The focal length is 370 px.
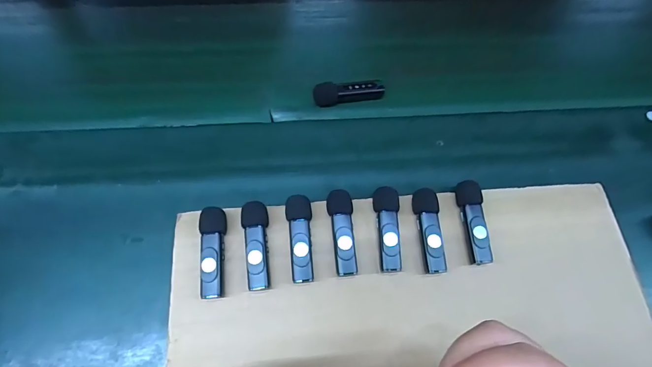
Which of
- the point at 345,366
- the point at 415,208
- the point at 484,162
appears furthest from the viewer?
the point at 484,162

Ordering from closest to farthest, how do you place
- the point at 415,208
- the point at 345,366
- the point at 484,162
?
the point at 345,366, the point at 415,208, the point at 484,162

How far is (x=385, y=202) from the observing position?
0.286 meters

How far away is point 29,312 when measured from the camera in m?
0.260

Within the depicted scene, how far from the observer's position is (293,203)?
11.14 inches

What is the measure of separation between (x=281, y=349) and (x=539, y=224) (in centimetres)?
22.1

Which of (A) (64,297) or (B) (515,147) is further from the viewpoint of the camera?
(B) (515,147)

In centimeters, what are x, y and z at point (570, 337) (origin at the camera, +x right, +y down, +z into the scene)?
(17.2, 10.8, 26.3)

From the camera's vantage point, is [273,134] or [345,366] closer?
[345,366]

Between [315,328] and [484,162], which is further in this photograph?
[484,162]

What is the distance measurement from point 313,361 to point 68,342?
0.168 m

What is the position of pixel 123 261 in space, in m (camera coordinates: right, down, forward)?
(-0.150, 0.058, 0.277)

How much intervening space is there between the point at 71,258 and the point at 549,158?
1.315 feet

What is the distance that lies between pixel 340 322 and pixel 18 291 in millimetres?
229

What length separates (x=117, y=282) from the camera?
272mm

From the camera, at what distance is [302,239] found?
26.9 centimetres

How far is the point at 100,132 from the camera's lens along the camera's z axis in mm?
317

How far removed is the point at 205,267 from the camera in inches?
10.18

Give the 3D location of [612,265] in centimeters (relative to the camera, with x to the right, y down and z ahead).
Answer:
(21.9, 6.2, 28.4)

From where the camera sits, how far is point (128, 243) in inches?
11.07

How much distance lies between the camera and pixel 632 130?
346 millimetres

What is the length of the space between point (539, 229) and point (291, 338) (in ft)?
0.688

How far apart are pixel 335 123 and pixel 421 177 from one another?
0.089 metres
